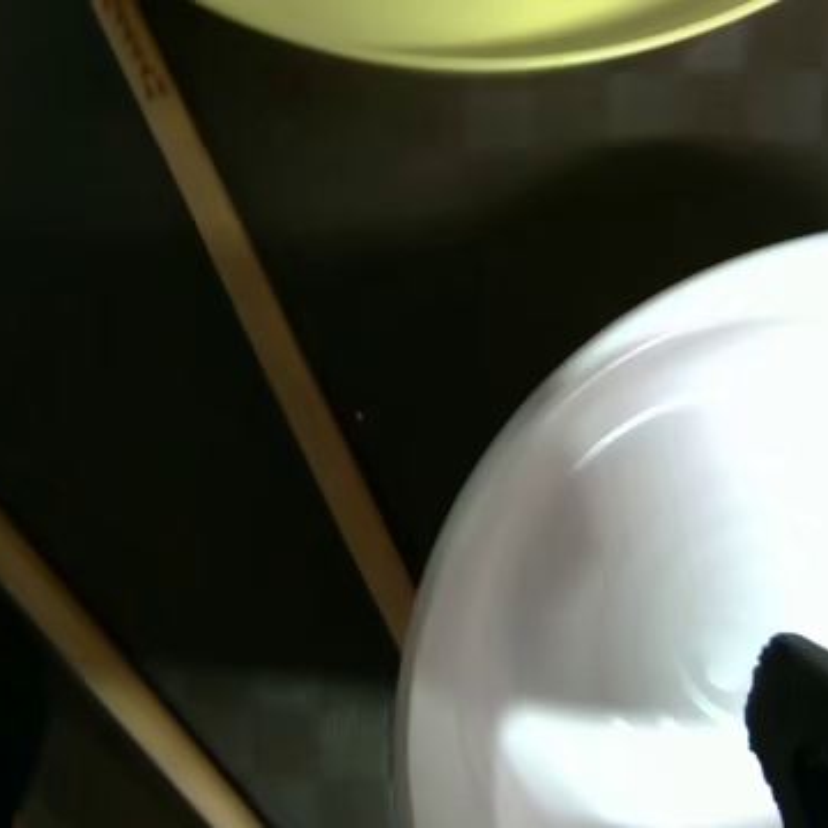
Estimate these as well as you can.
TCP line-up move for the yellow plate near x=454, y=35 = 0.01 metres to the right and 0.07 metres up
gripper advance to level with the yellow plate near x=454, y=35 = 0.07 metres
